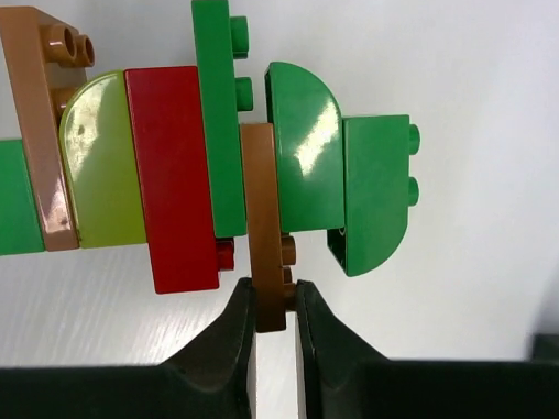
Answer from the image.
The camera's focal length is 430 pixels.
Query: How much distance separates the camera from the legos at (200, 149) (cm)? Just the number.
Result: 11.9
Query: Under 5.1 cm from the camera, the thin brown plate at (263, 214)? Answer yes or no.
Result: no
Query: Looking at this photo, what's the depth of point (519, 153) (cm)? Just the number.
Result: 26.7
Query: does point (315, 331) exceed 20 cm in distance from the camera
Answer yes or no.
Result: no
